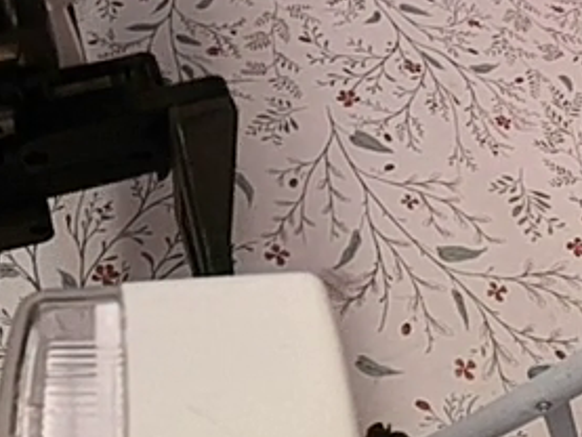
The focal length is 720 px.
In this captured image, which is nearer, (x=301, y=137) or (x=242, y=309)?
(x=242, y=309)

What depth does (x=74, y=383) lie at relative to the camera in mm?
73

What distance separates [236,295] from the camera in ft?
0.262

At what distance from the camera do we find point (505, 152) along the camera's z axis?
528 millimetres

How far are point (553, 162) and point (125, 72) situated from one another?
1.293 ft

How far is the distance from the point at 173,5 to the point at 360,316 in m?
0.339

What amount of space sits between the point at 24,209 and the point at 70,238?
181mm

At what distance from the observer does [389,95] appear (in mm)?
557

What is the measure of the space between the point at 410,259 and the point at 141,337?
0.386 m

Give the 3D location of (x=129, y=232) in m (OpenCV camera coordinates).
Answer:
(-0.099, 0.009, 0.435)

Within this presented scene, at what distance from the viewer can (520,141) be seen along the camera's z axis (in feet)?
1.761

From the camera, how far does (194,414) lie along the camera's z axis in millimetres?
70

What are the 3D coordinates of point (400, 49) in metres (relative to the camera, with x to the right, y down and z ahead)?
(0.095, -0.142, 0.599)

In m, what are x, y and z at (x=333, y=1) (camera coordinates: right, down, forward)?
(0.041, -0.198, 0.638)

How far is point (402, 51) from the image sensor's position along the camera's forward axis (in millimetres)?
599

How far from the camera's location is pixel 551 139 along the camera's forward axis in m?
0.544

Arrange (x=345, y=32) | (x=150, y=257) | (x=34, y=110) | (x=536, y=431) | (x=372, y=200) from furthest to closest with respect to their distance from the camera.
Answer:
(x=345, y=32) → (x=372, y=200) → (x=150, y=257) → (x=536, y=431) → (x=34, y=110)

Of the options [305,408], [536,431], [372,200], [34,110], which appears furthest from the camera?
[372,200]

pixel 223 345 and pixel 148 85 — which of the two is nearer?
pixel 223 345

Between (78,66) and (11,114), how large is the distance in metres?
0.028

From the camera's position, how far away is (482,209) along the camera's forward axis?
48.6 centimetres

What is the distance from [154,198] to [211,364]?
1.288ft

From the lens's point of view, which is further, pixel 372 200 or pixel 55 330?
pixel 372 200
